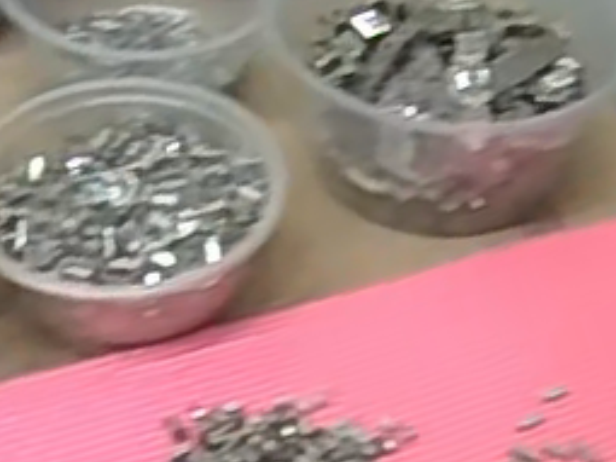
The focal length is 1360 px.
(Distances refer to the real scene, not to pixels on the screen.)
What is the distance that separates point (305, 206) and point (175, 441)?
12.7 centimetres

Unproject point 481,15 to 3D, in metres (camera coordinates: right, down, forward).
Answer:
(0.069, -0.086, 0.535)

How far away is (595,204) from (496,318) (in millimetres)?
92

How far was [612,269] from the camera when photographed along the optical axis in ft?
1.62

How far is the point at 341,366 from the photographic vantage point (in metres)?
0.46

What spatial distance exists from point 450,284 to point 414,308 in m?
0.02

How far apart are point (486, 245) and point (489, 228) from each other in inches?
0.70

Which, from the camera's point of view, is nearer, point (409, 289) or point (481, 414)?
point (481, 414)

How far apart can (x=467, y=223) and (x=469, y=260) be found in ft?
0.07

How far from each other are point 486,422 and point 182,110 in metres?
0.16

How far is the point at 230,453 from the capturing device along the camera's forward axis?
42.1 cm

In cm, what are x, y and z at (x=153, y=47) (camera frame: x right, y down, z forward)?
(-6.4, -7.7, 57.0)

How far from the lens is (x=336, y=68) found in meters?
0.53

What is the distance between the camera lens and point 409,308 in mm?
480

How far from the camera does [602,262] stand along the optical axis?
496 mm

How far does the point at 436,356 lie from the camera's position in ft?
1.51

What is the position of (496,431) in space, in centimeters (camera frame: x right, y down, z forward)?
(6.1, 6.5, 43.6)

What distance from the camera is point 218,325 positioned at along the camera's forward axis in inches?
18.73

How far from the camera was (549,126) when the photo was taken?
497mm
